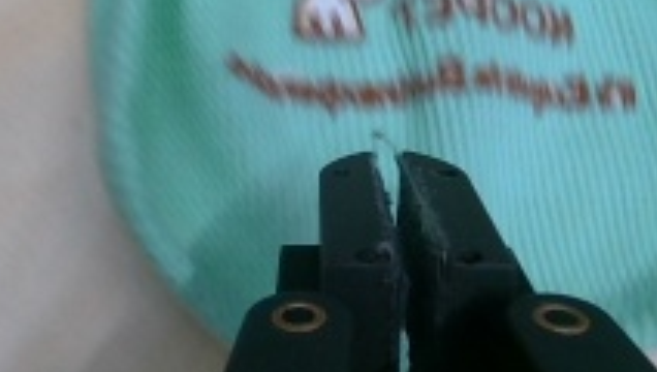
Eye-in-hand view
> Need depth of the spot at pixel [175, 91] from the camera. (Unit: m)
0.136
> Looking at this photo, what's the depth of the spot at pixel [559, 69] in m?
0.147
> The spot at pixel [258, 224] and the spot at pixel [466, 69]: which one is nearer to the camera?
spot at pixel [258, 224]
